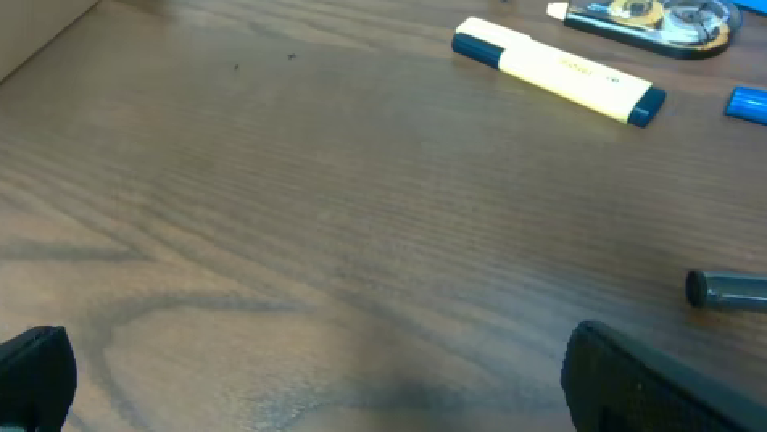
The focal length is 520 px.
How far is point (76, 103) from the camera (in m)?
0.357
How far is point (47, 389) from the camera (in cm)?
9.1
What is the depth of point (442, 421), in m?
0.194
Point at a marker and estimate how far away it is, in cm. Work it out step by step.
Pixel: (613, 92)
Edges: (456, 30), (657, 110)
Span in the image = sqrt((657 - 456)^2 + (110 - 30)^2) = 216 px
Actual span ≈ 11.6 cm
Depth = focal length * actual span / span in the image = 520 * 11.6 / 216 = 27.9 cm
